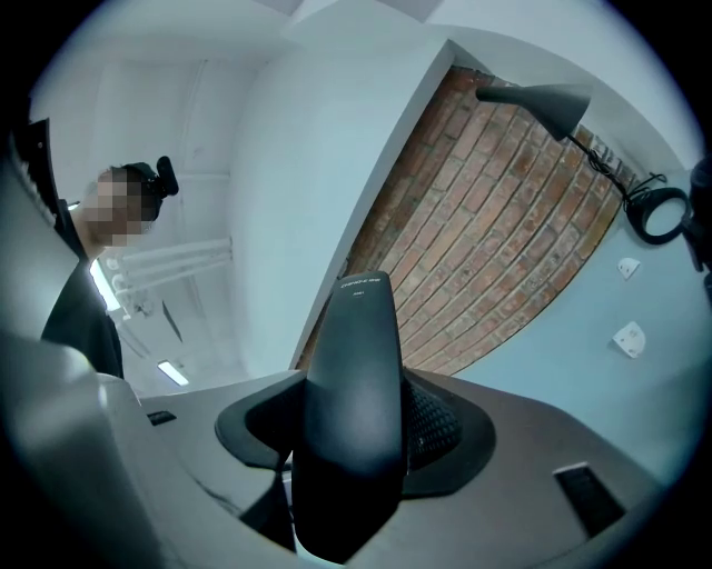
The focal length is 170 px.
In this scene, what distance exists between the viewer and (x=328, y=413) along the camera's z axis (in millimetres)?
82

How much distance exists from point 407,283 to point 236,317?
8.250 ft

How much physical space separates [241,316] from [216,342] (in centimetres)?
173.8

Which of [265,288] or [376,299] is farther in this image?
[265,288]

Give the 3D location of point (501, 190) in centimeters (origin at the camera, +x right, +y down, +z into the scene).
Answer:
(41.3, -26.2, 35.2)

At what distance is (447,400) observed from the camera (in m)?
0.062

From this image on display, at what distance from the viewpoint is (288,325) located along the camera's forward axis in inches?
40.80

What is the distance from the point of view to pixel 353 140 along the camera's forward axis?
17.67 inches

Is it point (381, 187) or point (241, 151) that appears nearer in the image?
point (381, 187)

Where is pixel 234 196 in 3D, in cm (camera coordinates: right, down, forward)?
(-107.6, -78.2, 122.7)

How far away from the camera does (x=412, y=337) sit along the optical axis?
652 millimetres

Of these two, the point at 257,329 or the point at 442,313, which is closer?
the point at 442,313

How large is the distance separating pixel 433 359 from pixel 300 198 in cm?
86.9

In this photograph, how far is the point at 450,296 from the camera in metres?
0.525

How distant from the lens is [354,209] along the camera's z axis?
0.521 meters

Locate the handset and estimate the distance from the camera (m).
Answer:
(354, 379), 0.094 m

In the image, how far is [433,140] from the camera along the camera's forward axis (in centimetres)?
41.7

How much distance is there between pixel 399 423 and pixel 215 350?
4215 millimetres
